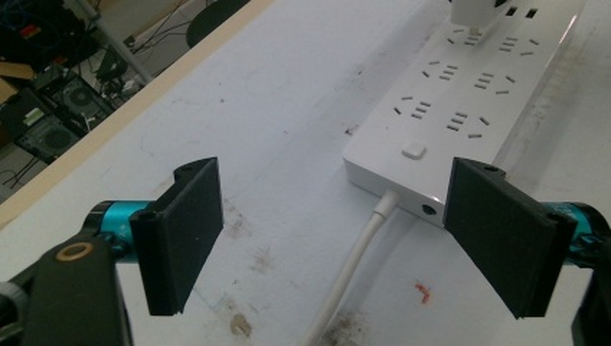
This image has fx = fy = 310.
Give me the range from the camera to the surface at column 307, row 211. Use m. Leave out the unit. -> 0.232
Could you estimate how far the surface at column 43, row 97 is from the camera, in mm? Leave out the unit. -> 1250
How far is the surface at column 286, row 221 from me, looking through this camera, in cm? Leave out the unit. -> 23.2
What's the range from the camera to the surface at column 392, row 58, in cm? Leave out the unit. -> 30.3
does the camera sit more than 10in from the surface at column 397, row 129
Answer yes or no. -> No.
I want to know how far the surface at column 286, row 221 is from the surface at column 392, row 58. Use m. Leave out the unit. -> 0.191
